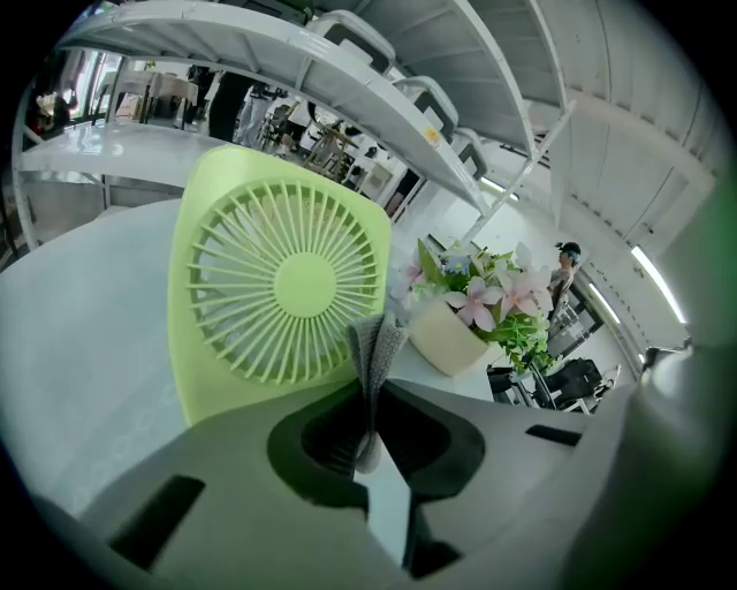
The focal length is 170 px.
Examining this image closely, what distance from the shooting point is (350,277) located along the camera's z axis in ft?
0.37

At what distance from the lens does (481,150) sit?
0.61 meters

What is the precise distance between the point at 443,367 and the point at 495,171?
529.1 cm

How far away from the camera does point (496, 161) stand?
2.95 m

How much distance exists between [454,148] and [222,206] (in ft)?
3.03

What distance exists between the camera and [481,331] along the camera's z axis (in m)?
0.21

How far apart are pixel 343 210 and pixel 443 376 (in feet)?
0.86

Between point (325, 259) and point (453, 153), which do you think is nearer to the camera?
point (325, 259)

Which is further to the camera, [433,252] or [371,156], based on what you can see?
[371,156]

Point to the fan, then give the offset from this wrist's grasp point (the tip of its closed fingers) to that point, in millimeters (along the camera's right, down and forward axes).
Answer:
(276,287), offset (-54, -56, -29)

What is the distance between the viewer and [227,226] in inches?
2.52

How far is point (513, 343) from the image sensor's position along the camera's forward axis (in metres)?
0.20

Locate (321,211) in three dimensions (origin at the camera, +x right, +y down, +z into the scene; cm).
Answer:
(-2.7, -4.7, 9.4)

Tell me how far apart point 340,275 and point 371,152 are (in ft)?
13.80

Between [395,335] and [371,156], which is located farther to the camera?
[371,156]

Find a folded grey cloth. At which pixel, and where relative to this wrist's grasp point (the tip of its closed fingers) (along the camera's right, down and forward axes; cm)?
[375, 346], offset (-0.4, -2.4, -1.6)

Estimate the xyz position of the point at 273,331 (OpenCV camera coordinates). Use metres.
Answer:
(-0.049, 0.020, 0.082)

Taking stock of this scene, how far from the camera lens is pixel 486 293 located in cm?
19.1

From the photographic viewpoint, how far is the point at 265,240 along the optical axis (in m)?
0.07
